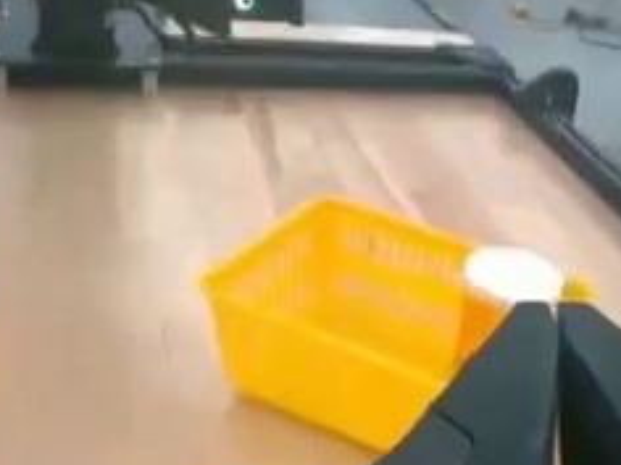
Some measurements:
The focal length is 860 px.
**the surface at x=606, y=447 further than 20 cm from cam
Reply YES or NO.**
NO.

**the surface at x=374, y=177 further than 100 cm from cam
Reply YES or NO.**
NO.

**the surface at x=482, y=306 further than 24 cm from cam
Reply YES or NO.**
YES.

